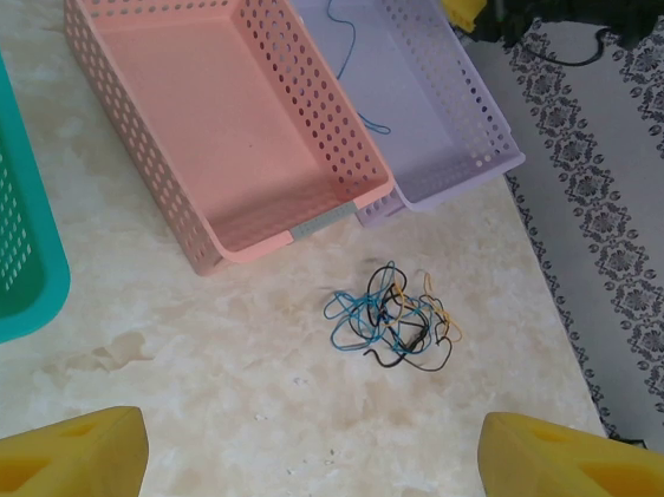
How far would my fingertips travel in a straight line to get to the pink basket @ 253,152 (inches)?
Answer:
about 17.0 inches
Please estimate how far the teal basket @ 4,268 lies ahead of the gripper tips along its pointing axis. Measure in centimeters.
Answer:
about 22.1 centimeters
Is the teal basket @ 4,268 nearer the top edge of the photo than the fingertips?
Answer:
yes
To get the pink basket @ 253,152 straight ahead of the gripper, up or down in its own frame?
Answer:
down
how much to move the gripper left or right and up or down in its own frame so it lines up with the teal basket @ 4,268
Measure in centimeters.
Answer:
21.9 centimeters to the left; 7.4 centimeters down
